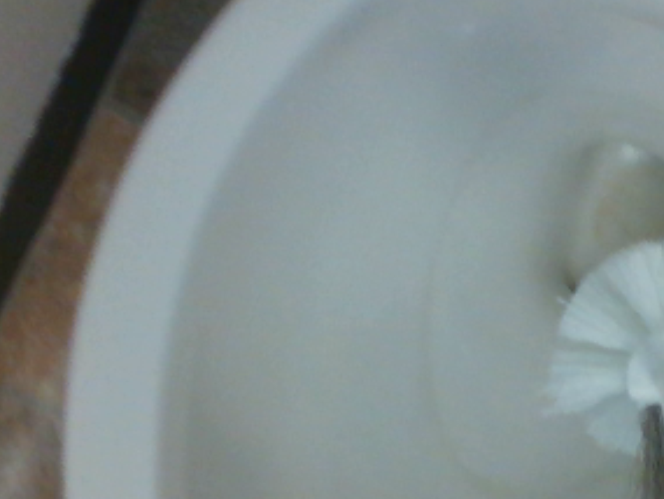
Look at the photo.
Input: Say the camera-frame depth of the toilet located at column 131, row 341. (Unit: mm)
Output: 592 mm
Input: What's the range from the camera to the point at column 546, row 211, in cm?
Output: 79.3 cm
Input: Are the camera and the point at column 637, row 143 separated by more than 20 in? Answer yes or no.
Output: yes
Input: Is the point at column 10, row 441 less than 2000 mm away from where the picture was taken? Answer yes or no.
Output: yes
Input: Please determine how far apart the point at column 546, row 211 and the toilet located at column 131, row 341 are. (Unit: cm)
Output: 29.1 cm
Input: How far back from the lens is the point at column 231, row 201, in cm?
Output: 61.5 cm
